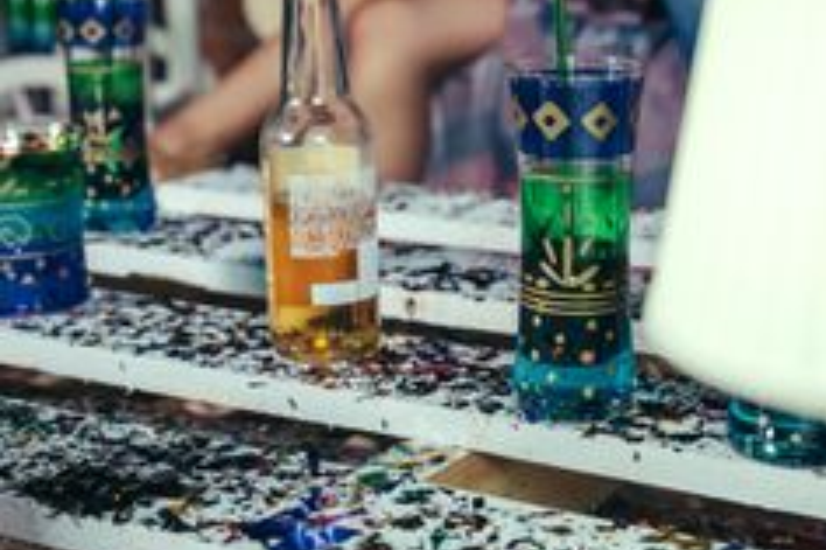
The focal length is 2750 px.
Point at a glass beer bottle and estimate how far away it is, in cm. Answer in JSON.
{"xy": [316, 166], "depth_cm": 138.9}
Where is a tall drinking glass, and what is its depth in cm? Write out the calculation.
Pixel: (575, 236)
Endpoints: (572, 418), (579, 61)
Size in the image = √((579 - 572)² + (418 - 61)²) = 357 px
Physical size ≈ 16.6 cm
Depth = focal length × physical size / size in the image = 2750 × 16.6 / 357 = 127.9 cm
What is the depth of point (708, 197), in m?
1.019
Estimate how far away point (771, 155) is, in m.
1.004
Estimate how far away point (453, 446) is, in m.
1.301
